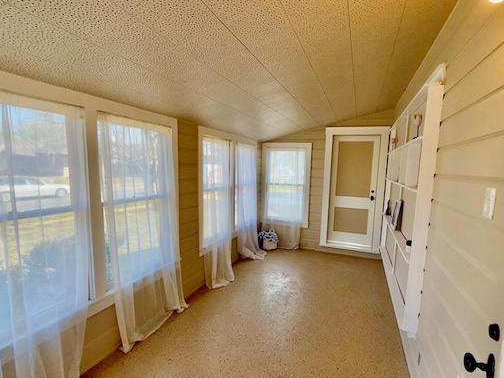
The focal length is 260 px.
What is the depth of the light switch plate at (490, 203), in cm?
94.6
